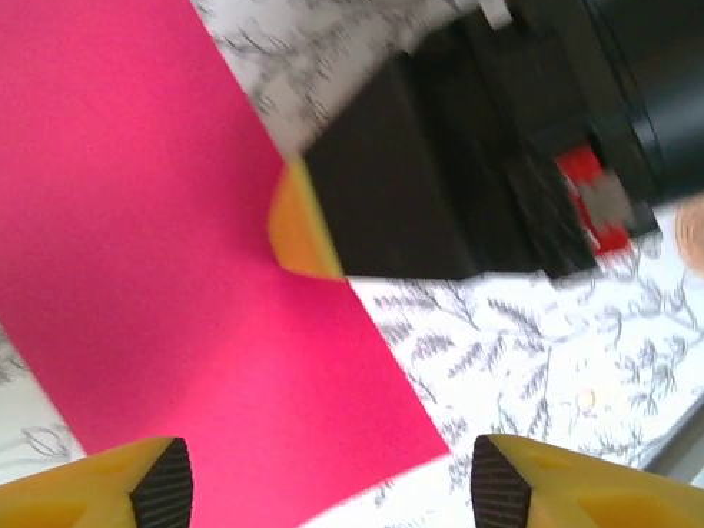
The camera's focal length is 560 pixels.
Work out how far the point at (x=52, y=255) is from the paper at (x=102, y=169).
~1 inch

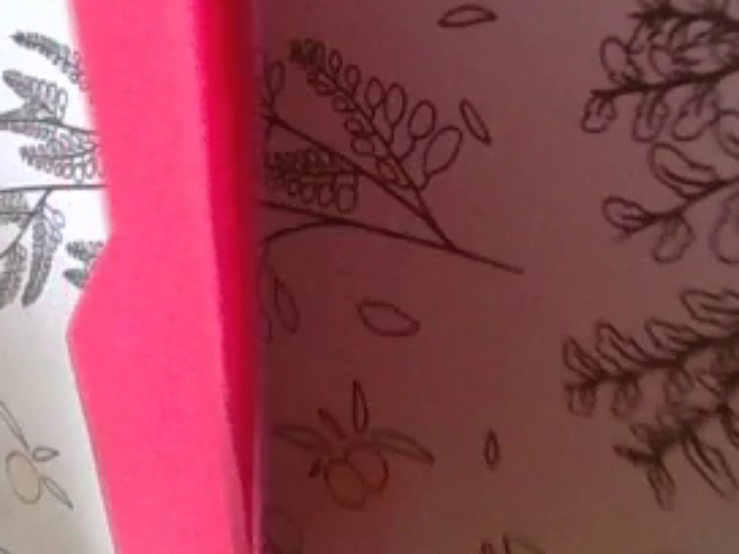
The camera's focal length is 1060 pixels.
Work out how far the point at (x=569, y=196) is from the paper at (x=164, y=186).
~2 inches

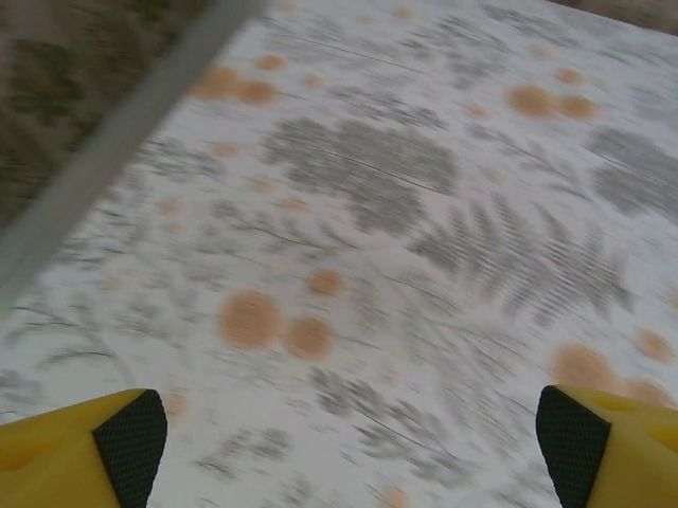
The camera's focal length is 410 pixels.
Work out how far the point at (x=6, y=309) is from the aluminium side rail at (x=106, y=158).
~5 inches

